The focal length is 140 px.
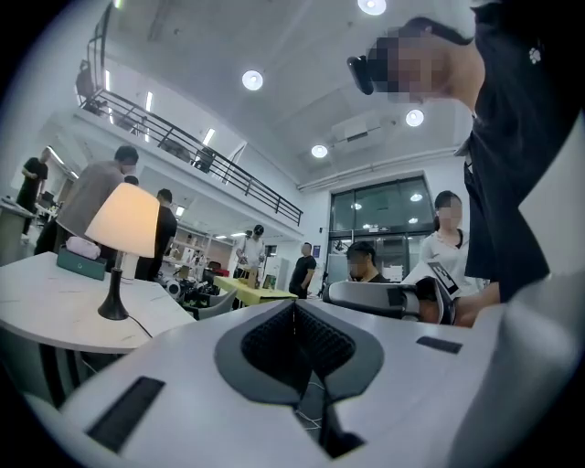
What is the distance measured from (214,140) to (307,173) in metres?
4.097

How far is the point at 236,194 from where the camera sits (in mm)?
3346

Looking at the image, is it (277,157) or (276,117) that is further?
(277,157)

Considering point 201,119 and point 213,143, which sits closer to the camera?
point 201,119

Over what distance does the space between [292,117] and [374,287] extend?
5.302 metres

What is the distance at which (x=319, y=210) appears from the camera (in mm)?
5331

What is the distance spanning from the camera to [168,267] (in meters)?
2.304

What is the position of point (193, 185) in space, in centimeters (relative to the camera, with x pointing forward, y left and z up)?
(260.6, 222.7, 109.4)

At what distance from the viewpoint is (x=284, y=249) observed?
5791 mm

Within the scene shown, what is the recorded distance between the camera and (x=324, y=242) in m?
4.770

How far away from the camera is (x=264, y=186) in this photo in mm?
4318

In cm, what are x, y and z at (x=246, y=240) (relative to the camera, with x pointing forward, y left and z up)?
(237.1, 83.1, -11.9)

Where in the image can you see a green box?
(80, 264)

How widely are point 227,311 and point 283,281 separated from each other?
4.317 metres

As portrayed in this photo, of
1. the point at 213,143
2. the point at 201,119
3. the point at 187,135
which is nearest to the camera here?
the point at 187,135

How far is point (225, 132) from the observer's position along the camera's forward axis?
4.045 meters

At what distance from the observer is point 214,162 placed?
339.6 cm

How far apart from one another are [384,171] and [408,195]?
3.646 ft
